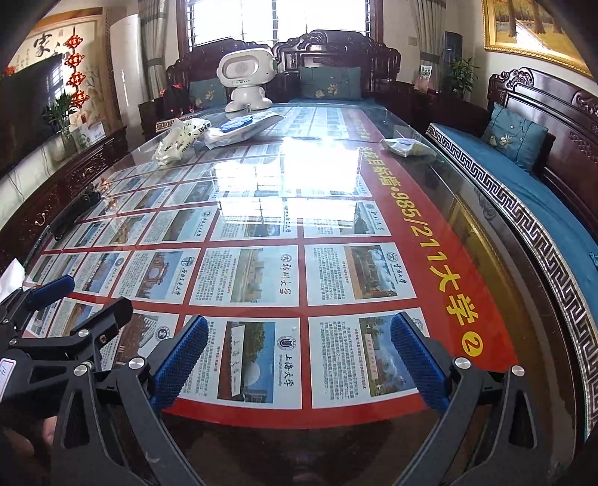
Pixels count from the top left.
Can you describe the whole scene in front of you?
I'm looking along a long, glossy table in a bright living room, with a red poster of picture cards and Chinese writing spread across its top. A few bags or packets and a white device lie toward the far end. Carved dark wooden seating with blue cushions stands around the table, and a window lets in light at the back.
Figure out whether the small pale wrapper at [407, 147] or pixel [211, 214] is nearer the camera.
Pixel [211, 214]
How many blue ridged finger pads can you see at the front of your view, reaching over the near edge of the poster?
There are two blue ridged pads.
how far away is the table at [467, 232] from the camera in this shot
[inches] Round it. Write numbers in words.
Ten inches
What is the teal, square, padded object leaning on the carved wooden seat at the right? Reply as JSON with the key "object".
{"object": "cushion"}
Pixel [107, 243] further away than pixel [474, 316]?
Yep
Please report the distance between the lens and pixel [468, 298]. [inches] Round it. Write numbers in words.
Seven inches
